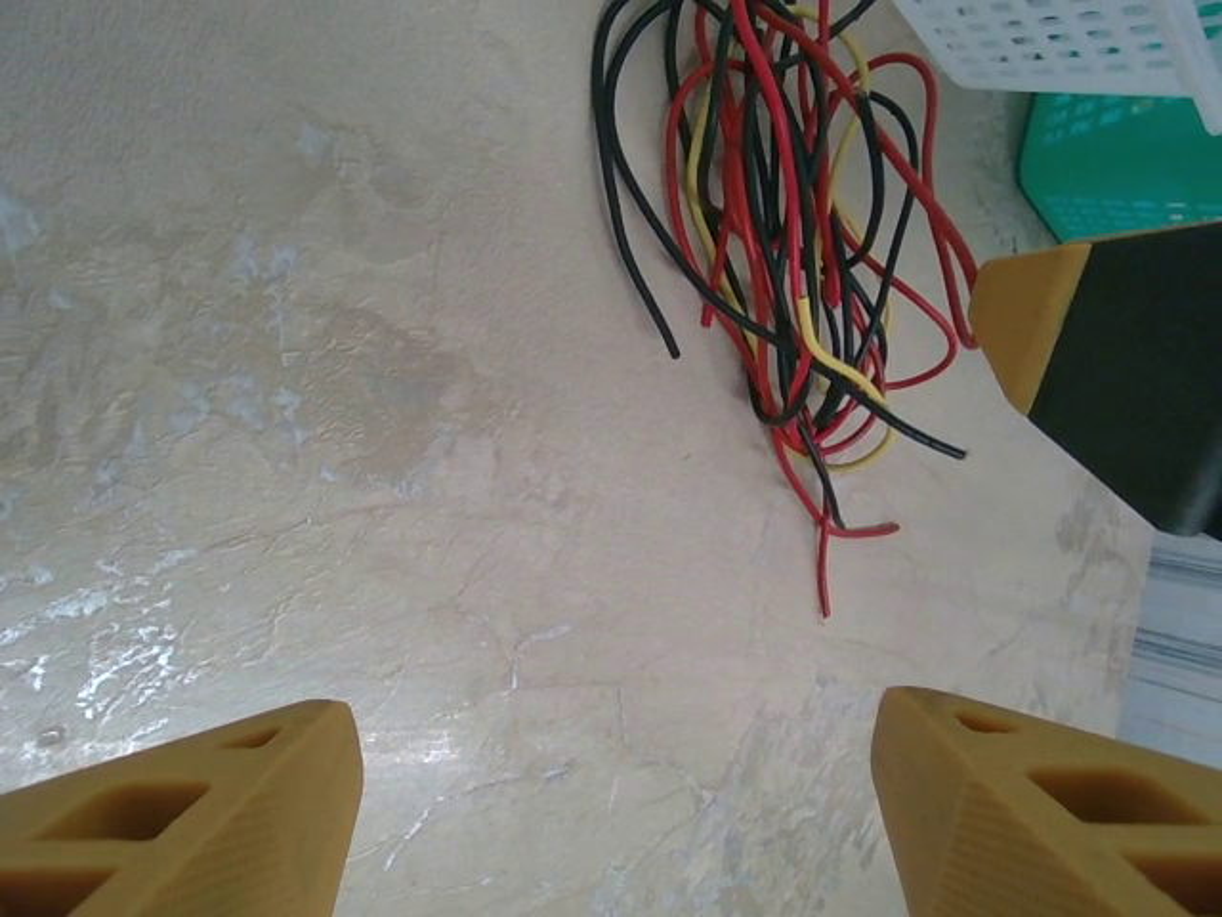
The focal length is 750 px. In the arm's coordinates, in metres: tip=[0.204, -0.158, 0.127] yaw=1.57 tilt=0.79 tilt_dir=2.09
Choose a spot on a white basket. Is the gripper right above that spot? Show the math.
White basket: at (1024, 46)
Going straight down, the gripper lands at: (299, 559)
Error right in the picture ≈ 0.262 m
Error up in the picture ≈ 0.174 m
Picture right, in the arm's axes = (cos(yaw), sin(yaw)) = (cos(1.57), sin(1.57)) = (0.001, 1.000)
Picture up, in the arm's axes = (-sin(yaw), cos(yaw)) = (-1.000, 0.001)
Move = error right × picture right + error up × picture up = 0.262 × (0.001, 1.000) + 0.174 × (-1.000, 0.001) = (-0.174, 0.262) m
Target = tip + move = (0.204, -0.158) + (-0.174, 0.262) = (0.030, 0.104) m
Length of the move = √((-0.174)² + 0.262²) = 0.315 m
Lined up (within 0.02 m)? 0.315 ≥ 0.02, so no
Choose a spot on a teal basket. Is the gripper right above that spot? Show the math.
Teal basket: at (1110, 163)
Going straight down, the gripper lands at: (299, 559)
Error right in the picture ≈ 0.366 m
Error up in the picture ≈ 0.150 m
Picture right, in the arm's axes = (cos(yaw), sin(yaw)) = (cos(1.57), sin(1.57)) = (0.001, 1.000)
Picture up, in the arm's axes = (-sin(yaw), cos(yaw)) = (-1.000, 0.001)
Move = error right × picture right + error up × picture up = 0.366 × (0.001, 1.000) + 0.150 × (-1.000, 0.001) = (-0.150, 0.366) m
Target = tip + move = (0.204, -0.158) + (-0.150, 0.366) = (0.054, 0.208) m
Length of the move = √((-0.150)² + 0.366²) = 0.396 m
Lined up (within 0.02 m)? 0.396 ≥ 0.02, so no
